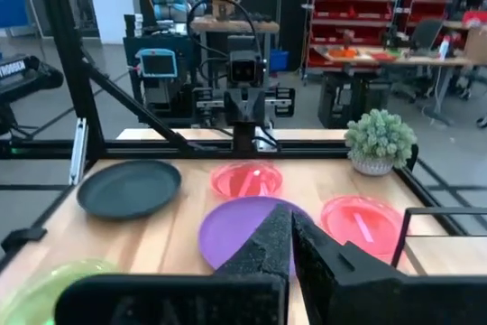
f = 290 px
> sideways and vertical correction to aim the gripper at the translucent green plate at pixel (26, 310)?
left 31.0 centimetres, then down 25.2 centimetres
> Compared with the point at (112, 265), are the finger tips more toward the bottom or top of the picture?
top
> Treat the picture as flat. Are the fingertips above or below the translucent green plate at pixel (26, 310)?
above
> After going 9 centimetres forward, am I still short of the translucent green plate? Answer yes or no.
yes
